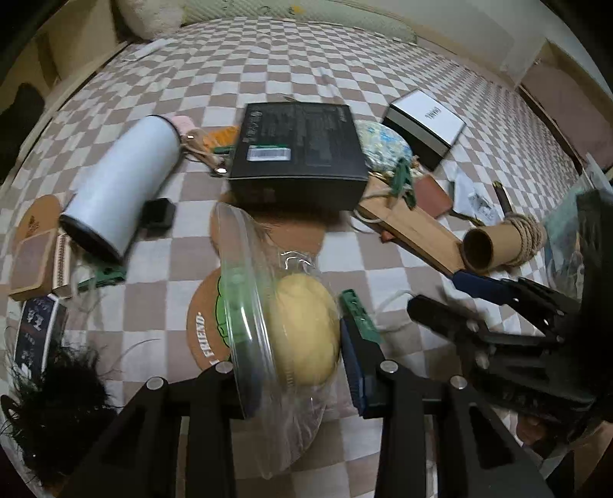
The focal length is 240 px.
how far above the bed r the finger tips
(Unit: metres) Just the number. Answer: 0.034
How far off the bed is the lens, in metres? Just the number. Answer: 0.165
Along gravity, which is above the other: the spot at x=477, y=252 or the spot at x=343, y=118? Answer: spot at x=343, y=118
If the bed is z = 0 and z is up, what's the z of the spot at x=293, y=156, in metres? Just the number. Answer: 0.055
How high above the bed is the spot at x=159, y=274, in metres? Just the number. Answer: 0.000
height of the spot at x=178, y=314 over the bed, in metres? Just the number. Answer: 0.000
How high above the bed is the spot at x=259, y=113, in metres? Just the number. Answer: 0.056
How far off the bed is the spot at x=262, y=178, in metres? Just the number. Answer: 0.049
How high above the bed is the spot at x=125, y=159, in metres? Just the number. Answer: 0.056
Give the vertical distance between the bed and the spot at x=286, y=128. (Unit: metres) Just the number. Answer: 0.058
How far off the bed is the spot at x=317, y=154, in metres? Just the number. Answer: 0.058
